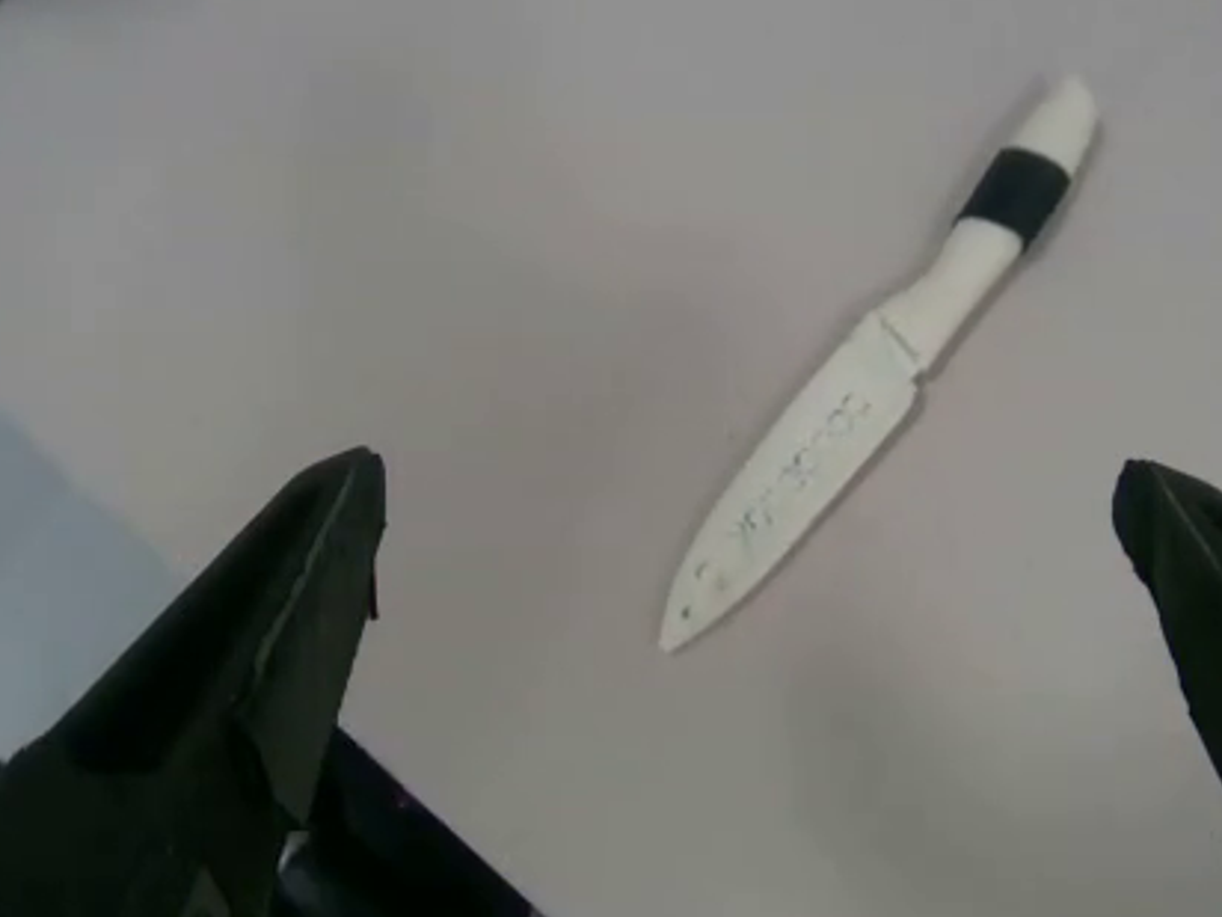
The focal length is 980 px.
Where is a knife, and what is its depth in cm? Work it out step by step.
Pixel: (849, 408)
Edge pixels: (659, 638), (1095, 113)
Size in pixels = √((1095 − 659)² + (638 − 113)²) = 682 px
Actual size ≈ 22.5 cm
Depth = focal length × actual size ÷ size in pixels = 980 × 22.5 ÷ 682 = 32.3 cm
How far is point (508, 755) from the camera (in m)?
0.294
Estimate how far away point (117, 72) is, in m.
0.350
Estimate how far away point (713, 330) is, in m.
0.319
